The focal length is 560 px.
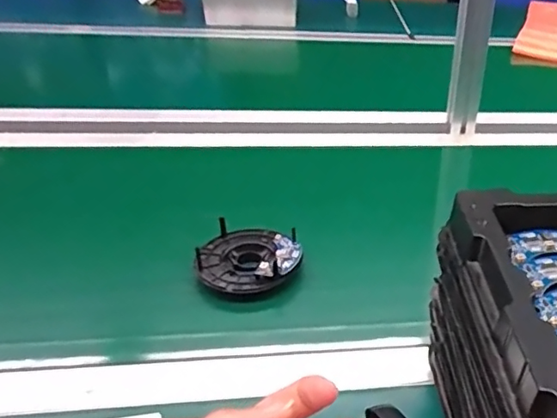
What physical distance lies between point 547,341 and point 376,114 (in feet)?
2.28

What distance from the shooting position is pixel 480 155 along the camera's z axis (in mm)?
855

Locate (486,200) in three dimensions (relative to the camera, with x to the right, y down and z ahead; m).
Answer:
(0.138, -0.006, 0.353)

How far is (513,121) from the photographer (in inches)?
33.15

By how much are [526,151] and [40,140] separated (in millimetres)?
728

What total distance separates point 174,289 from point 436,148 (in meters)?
0.47

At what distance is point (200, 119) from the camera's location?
87.5cm

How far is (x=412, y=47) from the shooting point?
4.125 feet

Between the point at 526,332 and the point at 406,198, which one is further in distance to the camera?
the point at 406,198

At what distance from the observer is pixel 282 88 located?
1471 millimetres

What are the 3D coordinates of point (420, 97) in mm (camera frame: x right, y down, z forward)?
(353, -276, 1352)

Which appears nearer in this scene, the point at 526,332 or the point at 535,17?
the point at 526,332

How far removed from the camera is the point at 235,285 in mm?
547

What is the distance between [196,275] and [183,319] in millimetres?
43

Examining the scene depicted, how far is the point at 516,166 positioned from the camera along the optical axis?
2.839 feet

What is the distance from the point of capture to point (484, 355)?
0.30 meters

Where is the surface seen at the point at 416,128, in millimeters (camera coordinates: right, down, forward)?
(222, -129, 875)

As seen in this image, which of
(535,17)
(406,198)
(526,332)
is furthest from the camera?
(535,17)

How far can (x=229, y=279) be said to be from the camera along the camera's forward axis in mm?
554

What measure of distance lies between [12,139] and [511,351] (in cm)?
78.3

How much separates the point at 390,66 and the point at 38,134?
0.77 m

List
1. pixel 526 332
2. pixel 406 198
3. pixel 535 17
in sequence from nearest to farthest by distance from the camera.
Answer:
pixel 526 332, pixel 406 198, pixel 535 17
